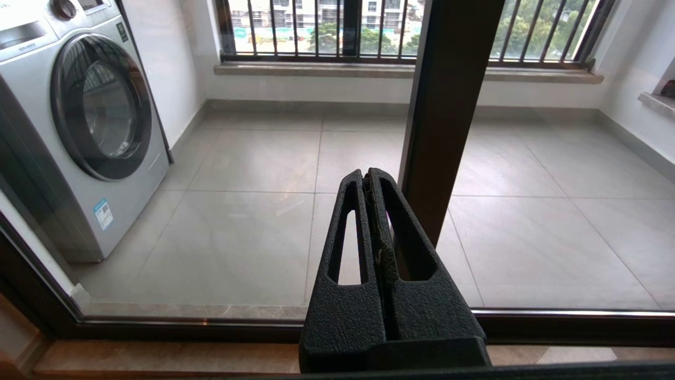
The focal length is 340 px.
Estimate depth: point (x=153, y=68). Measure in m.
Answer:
1.52
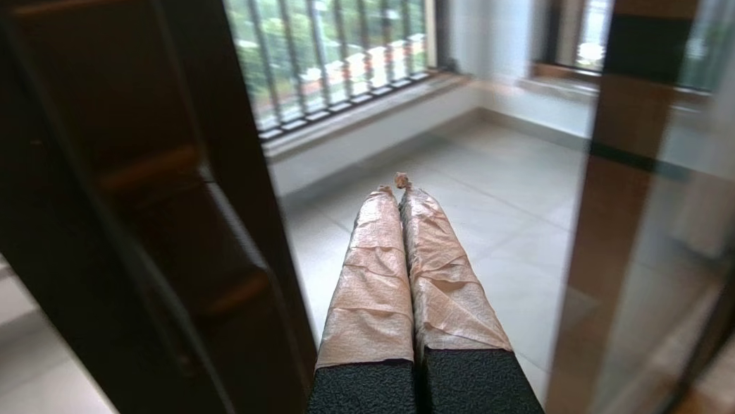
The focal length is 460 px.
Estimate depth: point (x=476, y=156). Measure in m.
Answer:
2.42
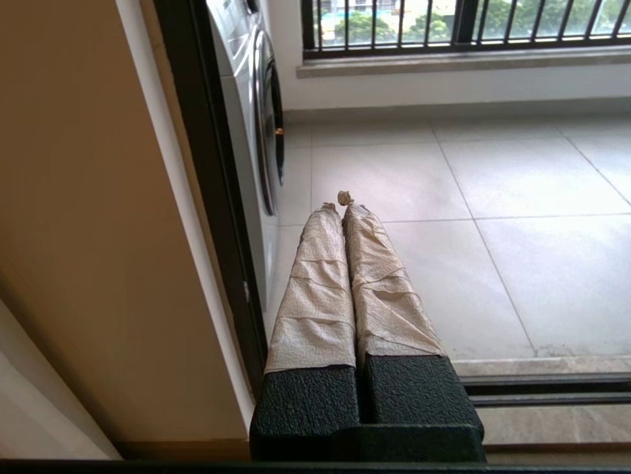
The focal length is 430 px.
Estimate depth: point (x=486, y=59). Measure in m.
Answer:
1.99
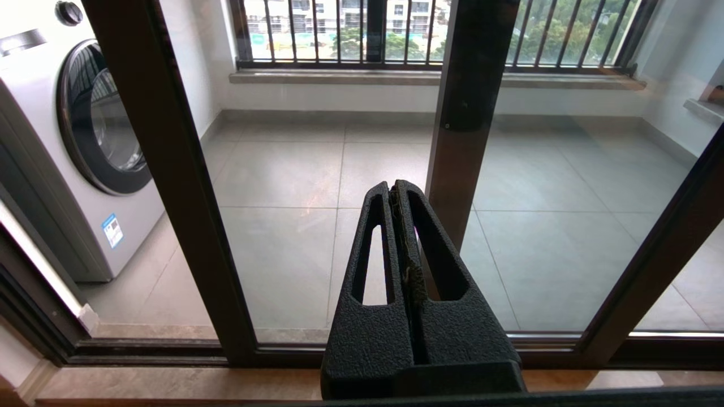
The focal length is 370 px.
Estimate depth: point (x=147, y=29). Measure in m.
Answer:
0.48
